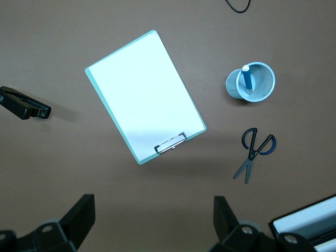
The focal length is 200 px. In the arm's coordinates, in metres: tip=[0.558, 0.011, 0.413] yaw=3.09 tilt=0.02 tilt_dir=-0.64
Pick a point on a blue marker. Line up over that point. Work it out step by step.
Blue marker: pixel (246, 80)
Where the gripper would land: (166, 132)
Error right in the picture ≈ 0.191 m
Error up in the picture ≈ 0.136 m
Picture right, in the arm's axes = (cos(yaw), sin(yaw)) = (cos(3.09), sin(3.09)) = (-0.999, 0.052)
Picture up, in the arm's axes = (-sin(yaw), cos(yaw)) = (-0.052, -0.999)
Move = error right × picture right + error up × picture up = 0.191 × (-0.999, 0.052) + 0.136 × (-0.052, -0.999) = (-0.198, -0.126) m
Target = tip + move = (0.558, 0.011) + (-0.198, -0.126) = (0.360, -0.115) m
Length of the move = √((-0.198)² + (-0.126)²) = 0.235 m
Lined up before moving (within 0.02 m)? 0.235 ≥ 0.02, so no
